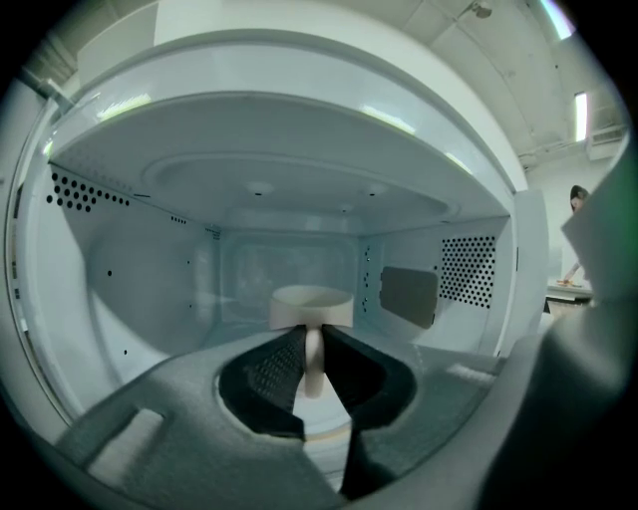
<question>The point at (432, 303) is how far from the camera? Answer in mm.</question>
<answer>approximately 144 millimeters</answer>
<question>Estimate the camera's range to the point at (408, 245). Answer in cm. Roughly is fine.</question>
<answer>approximately 19 centimeters</answer>
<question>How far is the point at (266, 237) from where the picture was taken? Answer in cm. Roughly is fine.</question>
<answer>approximately 28 centimeters</answer>
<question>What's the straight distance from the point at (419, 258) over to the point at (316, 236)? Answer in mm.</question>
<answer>approximately 183 millimeters</answer>
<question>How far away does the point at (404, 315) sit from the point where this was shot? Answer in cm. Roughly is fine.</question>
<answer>approximately 18 centimeters</answer>
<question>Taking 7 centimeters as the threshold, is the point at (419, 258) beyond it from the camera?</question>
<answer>yes</answer>
